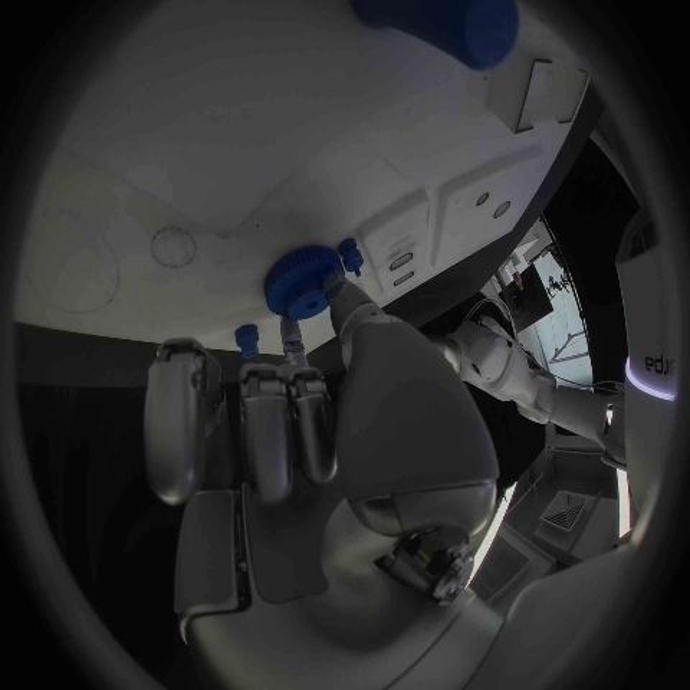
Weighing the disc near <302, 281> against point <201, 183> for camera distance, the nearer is point <201, 183>.
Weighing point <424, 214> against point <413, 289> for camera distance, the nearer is point <424, 214>.
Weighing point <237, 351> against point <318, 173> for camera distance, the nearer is point <318, 173>.
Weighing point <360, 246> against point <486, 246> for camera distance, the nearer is point <360, 246>.
